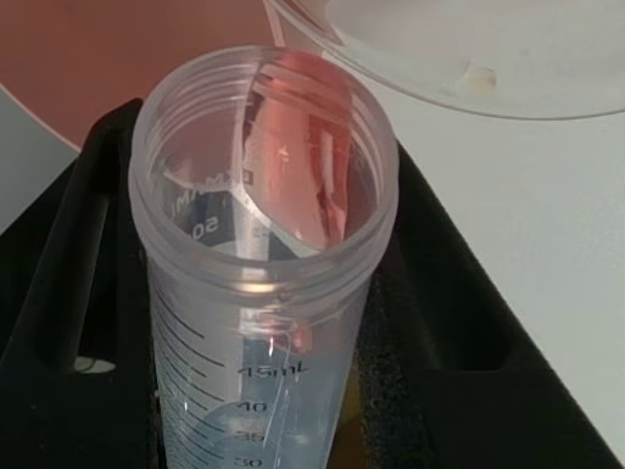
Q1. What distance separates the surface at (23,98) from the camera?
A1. 10.4 inches.

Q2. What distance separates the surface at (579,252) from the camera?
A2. 11.6 inches.

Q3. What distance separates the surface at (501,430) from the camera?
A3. 3.0 inches.

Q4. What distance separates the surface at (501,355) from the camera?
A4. 3.3 inches.

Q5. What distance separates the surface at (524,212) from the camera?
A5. 11.6 inches.

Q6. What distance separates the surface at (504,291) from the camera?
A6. 13.2 inches.

